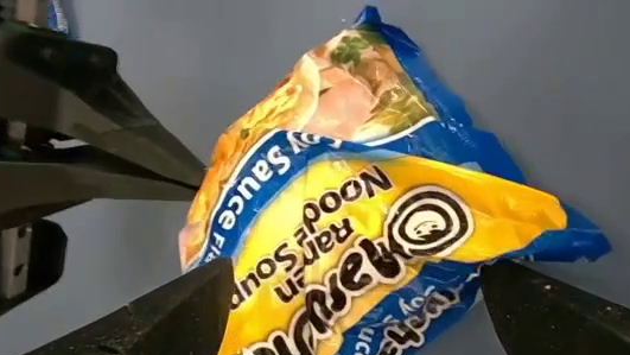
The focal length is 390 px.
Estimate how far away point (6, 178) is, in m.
0.141
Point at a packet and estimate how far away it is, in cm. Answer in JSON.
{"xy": [364, 196], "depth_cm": 11.0}
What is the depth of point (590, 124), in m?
0.110
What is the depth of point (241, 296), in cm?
12.1
